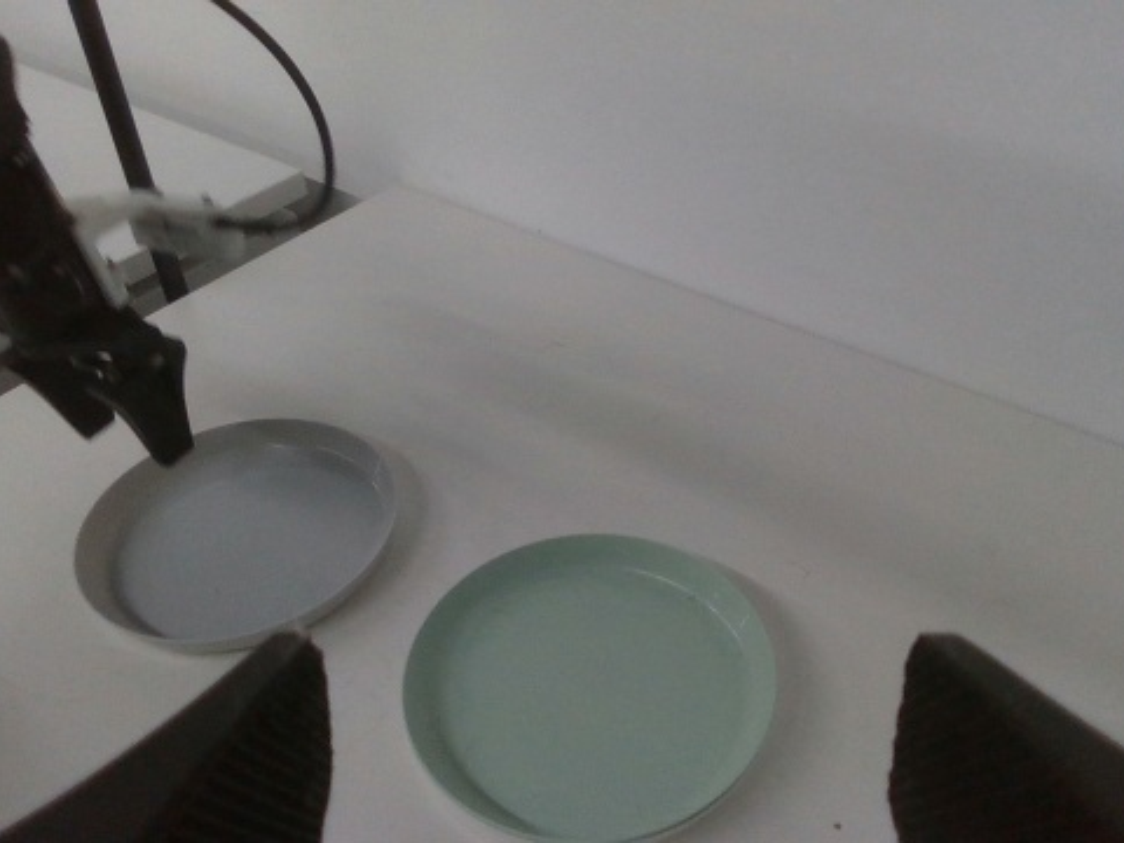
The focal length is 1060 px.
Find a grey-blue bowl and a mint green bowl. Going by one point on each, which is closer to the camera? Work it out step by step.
Grey-blue bowl: at (244, 537), depth ≈ 64.0 cm
Mint green bowl: at (588, 682), depth ≈ 53.9 cm
Depths: 53.9 < 64.0
Closer: mint green bowl
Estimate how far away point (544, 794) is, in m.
0.491
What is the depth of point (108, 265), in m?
0.566
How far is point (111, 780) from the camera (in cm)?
8.4
